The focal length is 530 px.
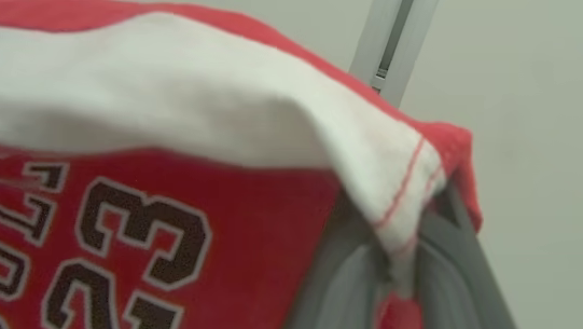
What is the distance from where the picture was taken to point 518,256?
0.706 metres

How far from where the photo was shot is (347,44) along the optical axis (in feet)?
2.430

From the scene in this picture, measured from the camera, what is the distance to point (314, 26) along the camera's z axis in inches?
29.40

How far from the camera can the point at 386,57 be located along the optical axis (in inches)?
29.60

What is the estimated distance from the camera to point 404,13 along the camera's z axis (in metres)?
0.741

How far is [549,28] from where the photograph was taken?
2.236ft

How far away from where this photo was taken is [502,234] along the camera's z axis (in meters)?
0.712

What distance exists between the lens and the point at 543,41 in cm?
68.4

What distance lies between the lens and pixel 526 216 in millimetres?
702
